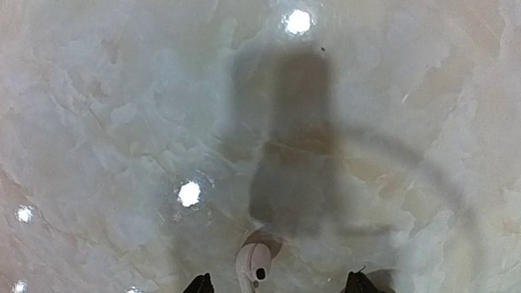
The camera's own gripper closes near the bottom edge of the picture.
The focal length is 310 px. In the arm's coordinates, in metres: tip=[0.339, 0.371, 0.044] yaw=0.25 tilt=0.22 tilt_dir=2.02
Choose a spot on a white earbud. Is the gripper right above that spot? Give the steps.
White earbud: pixel (253, 258)
Where the gripper would land: (282, 238)
Offset right in the picture ≈ -0.013 m
Offset up in the picture ≈ -0.009 m
Picture right, in the arm's axes = (cos(yaw), sin(yaw)) = (cos(0.25), sin(0.25)) = (0.969, 0.247)
Picture up, in the arm's axes = (-sin(yaw), cos(yaw)) = (-0.247, 0.969)
Move = offset right × picture right + offset up × picture up = -0.013 × (0.969, 0.247) + (-0.009) × (-0.247, 0.969) = (-0.010, -0.012) m
Goal = tip + move = (0.339, 0.371) + (-0.010, -0.012) = (0.329, 0.359) m
Distance to move = √((-0.010)² + (-0.012)²) = 0.016 m
Lined up (within 0.02 m)? 0.016 < 0.02, so yes
